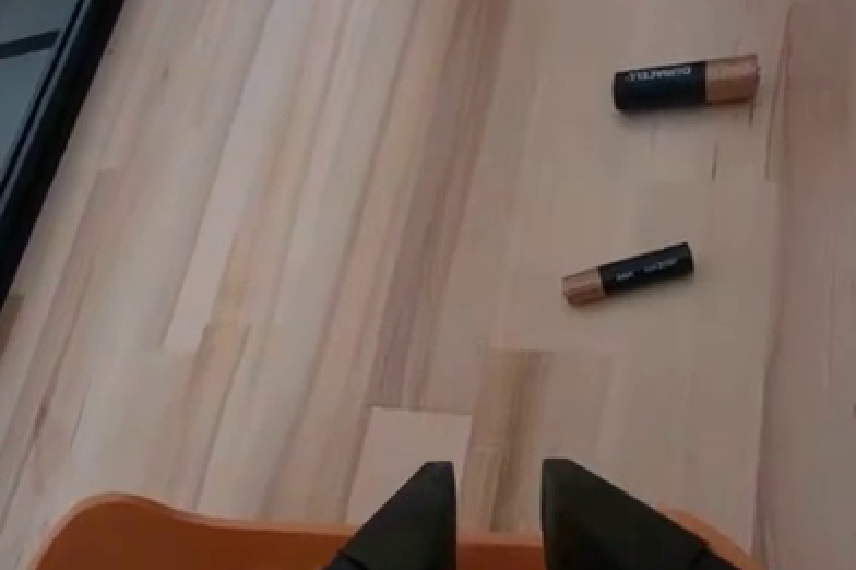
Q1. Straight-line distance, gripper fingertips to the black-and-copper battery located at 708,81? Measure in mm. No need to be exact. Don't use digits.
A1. Two hundred one millimetres

